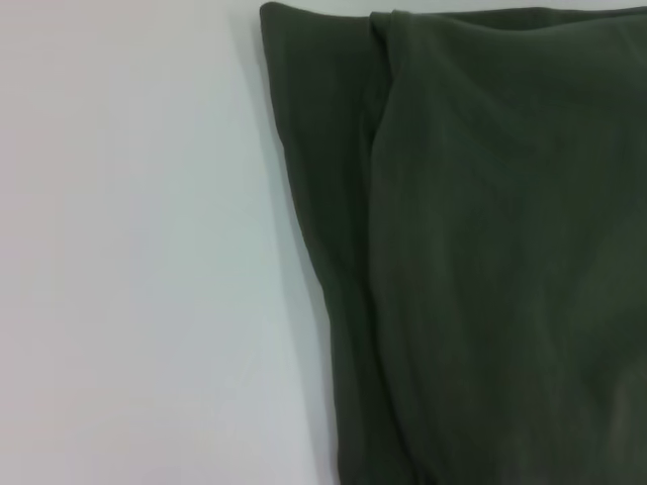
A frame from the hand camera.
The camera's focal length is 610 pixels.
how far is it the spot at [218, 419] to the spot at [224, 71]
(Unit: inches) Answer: About 5.5 inches.
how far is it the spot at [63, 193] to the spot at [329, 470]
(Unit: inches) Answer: About 5.4 inches.
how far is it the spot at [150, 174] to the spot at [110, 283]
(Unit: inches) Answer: About 1.8 inches.
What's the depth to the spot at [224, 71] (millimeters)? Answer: About 257 millimeters.
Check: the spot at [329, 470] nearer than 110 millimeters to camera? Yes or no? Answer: No.
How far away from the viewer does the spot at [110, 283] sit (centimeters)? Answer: About 21.9 centimeters.
